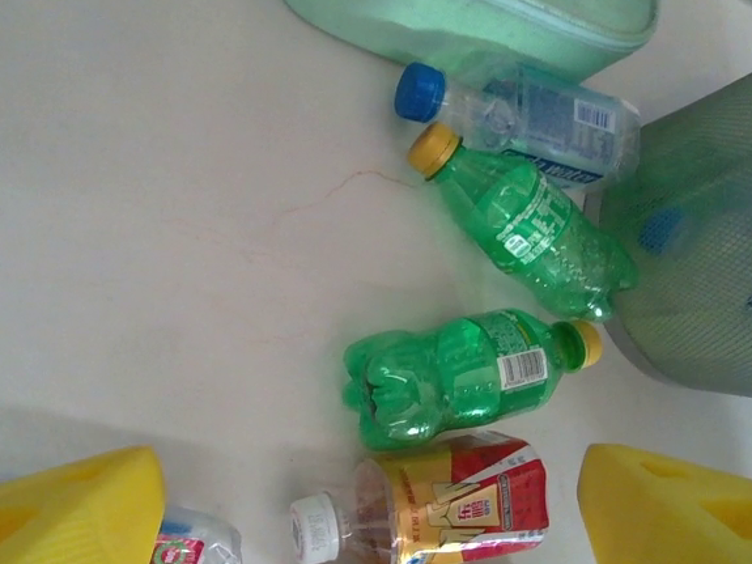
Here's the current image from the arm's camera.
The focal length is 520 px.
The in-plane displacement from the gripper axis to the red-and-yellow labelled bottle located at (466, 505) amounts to 5 cm to the right and 14 cm down.
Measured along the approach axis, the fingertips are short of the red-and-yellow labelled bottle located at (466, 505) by 11 cm.
